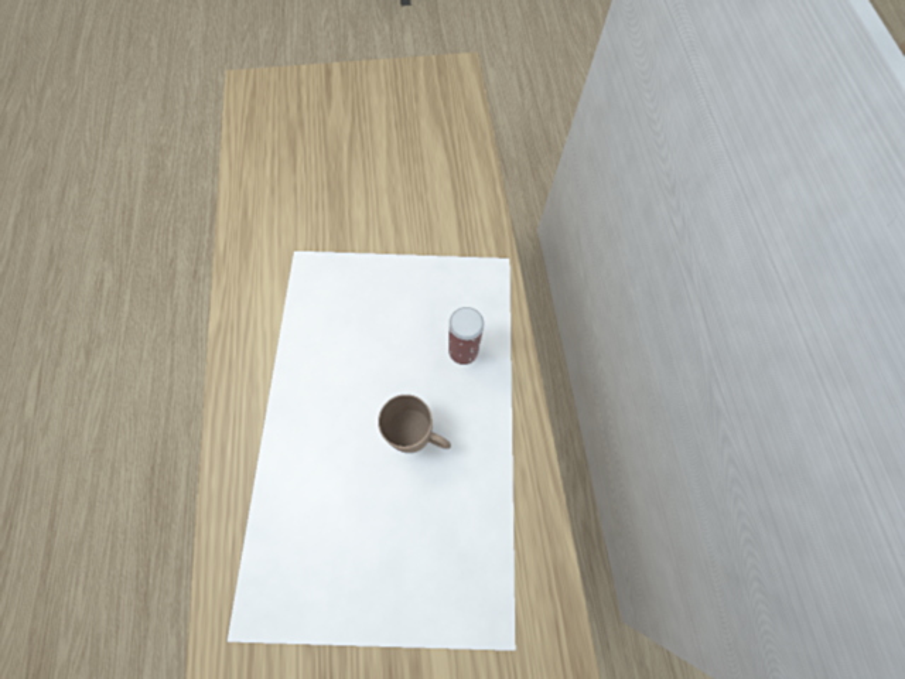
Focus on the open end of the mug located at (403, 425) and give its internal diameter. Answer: 75 mm
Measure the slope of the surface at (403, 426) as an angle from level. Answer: 0 deg
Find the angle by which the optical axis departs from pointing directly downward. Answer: 20 deg
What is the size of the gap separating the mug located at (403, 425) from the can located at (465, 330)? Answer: 99 mm
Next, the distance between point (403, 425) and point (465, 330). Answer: 197 mm
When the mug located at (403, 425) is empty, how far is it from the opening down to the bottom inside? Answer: 87 mm
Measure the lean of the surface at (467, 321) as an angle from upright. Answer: 90 deg
